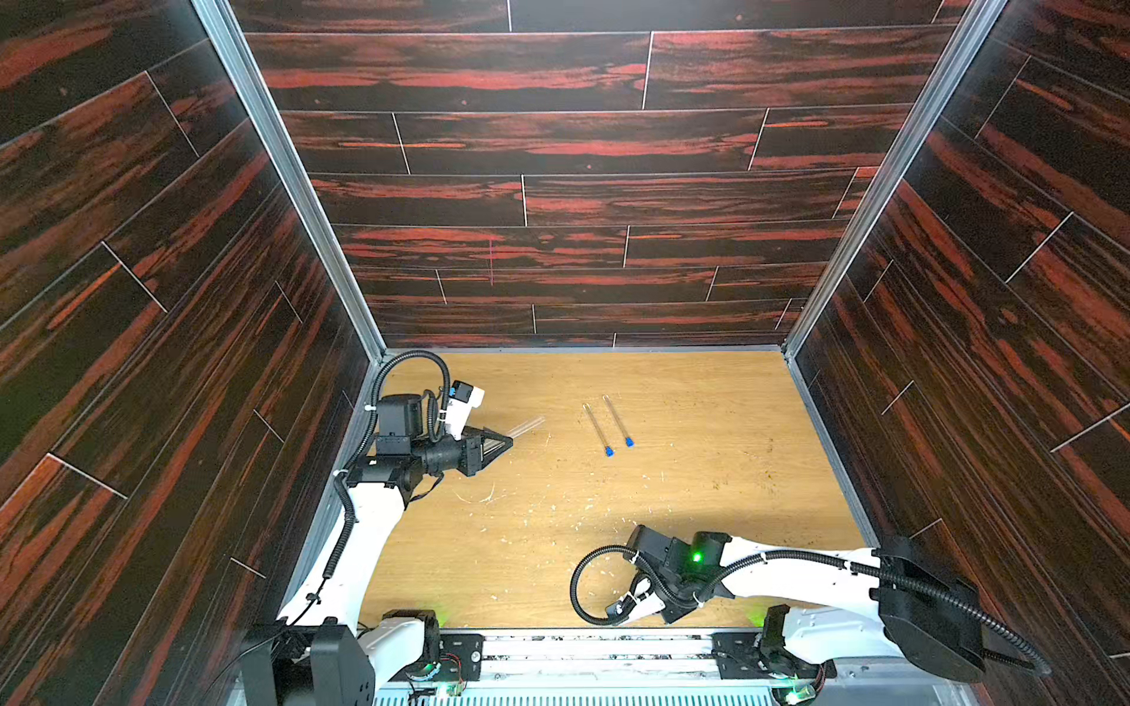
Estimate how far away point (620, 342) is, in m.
1.236
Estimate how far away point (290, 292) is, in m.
0.872
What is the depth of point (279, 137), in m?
0.798
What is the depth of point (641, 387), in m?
1.144
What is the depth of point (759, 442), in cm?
102.9
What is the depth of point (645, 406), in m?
1.105
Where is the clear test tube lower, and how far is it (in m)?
(586, 407), 1.082 m
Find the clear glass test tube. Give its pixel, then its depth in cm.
(605, 399), 110.1 cm
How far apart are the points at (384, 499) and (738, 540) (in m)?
0.463
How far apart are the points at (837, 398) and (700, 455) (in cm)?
36.7
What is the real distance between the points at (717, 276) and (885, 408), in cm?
45.4
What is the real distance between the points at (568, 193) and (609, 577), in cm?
77.5
